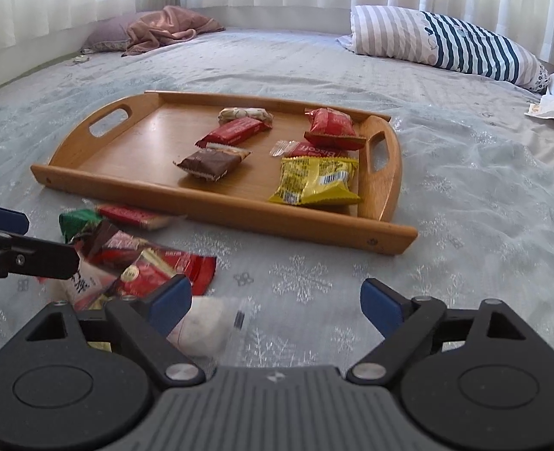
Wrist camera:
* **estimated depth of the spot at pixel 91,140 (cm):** 32.2
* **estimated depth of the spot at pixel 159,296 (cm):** 10.6
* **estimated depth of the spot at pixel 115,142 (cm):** 34.3
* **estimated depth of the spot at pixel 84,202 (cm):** 25.9
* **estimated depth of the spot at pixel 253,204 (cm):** 22.7
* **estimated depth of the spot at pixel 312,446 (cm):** 4.0
